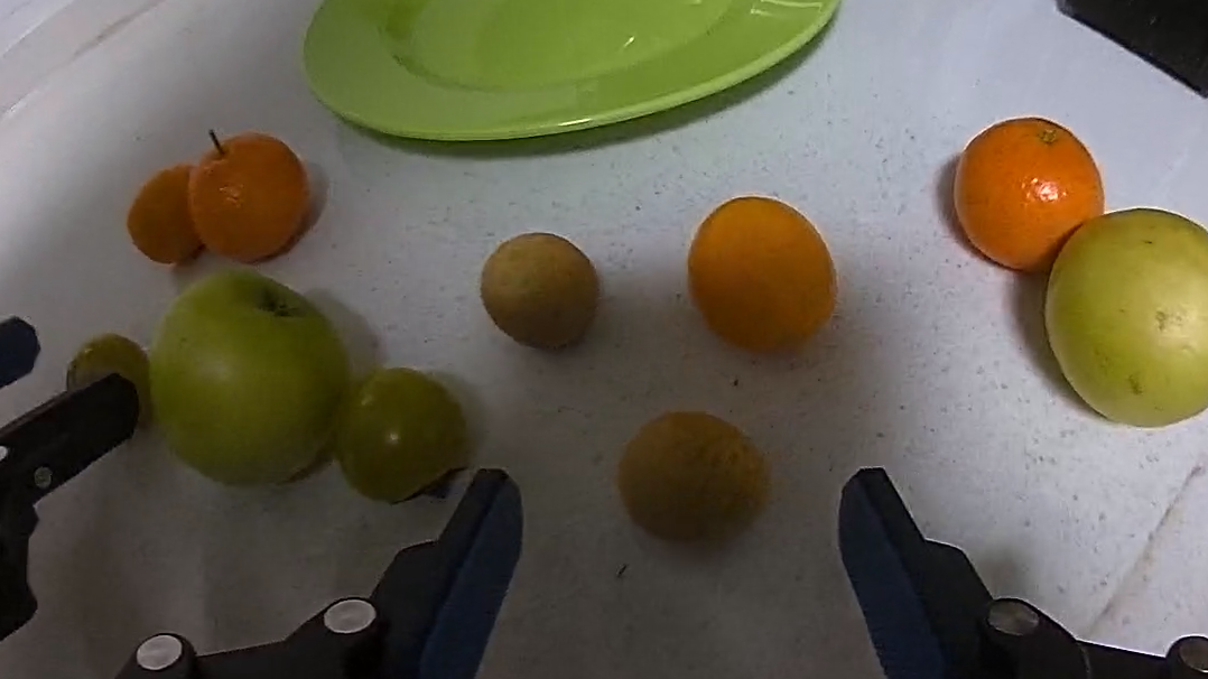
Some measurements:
Operator: Suppose the green apple is rotated so it points at the round brownish fruit at x=694, y=475. Does it then point left or right in the camera's view?
a. right b. left
Robot: a.
Operator: To pan the camera from the round brownish fruit at x=694, y=475 toward the green apple, which way should it not turn, right or left?
a. left b. right
Robot: b.
Operator: Suppose the image is mirrored so that its left and right trade places. Is the empty green plate at x=402, y=86 then on the left or right side?
a. left b. right
Robot: b.
